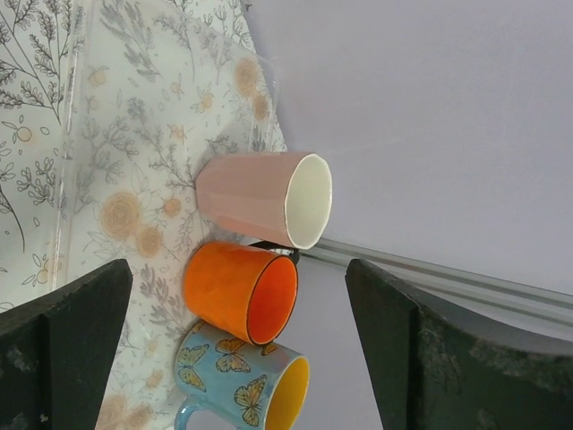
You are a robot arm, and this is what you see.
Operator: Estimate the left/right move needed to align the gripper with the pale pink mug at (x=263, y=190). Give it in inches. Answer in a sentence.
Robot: The lateral offset of the pale pink mug at (x=263, y=190) from the gripper fingertips is 0.8 inches to the right.
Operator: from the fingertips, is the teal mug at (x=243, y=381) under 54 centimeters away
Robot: Yes
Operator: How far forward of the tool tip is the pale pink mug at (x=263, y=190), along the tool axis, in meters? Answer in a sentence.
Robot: The approach depth from the fingertips to the pale pink mug at (x=263, y=190) is about 0.135 meters.
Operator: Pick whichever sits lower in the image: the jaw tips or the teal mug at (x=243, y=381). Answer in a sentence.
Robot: The teal mug at (x=243, y=381) is lower in the image.
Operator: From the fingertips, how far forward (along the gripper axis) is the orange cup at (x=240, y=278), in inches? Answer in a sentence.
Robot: Only counting the approach direction, the orange cup at (x=240, y=278) is forward of the fingertip plane by 3.9 inches.
